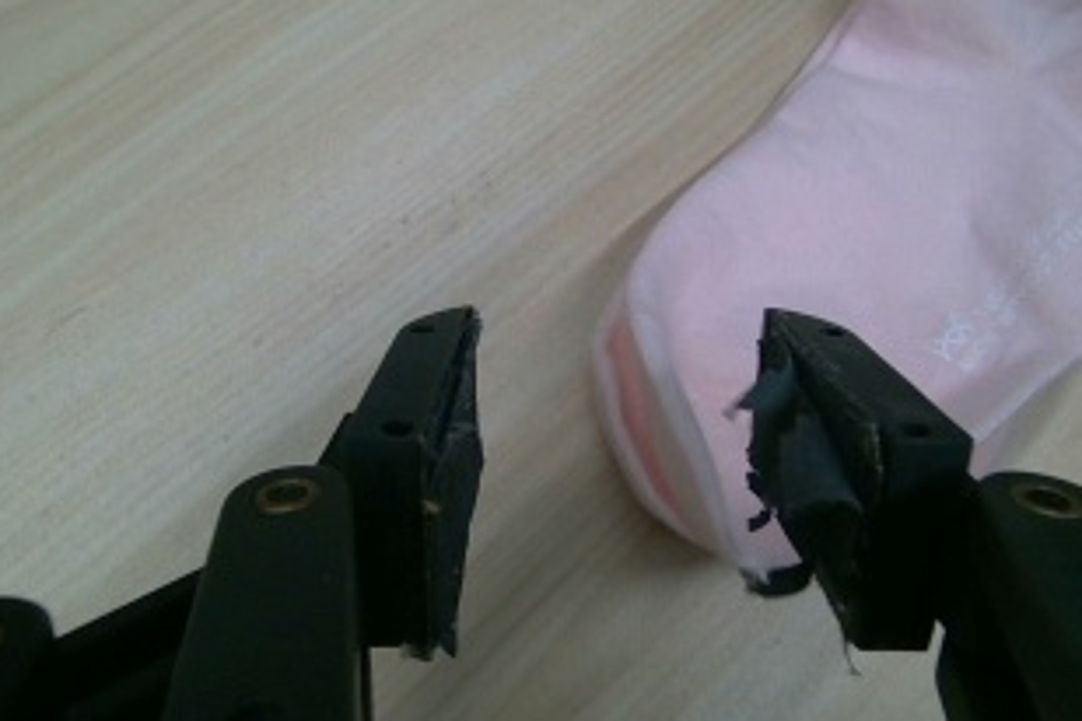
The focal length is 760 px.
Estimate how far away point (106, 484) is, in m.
0.134
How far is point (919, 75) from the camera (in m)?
0.177
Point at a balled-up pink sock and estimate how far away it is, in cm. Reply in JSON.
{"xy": [1010, 117], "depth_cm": 17.3}
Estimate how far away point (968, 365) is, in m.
0.150
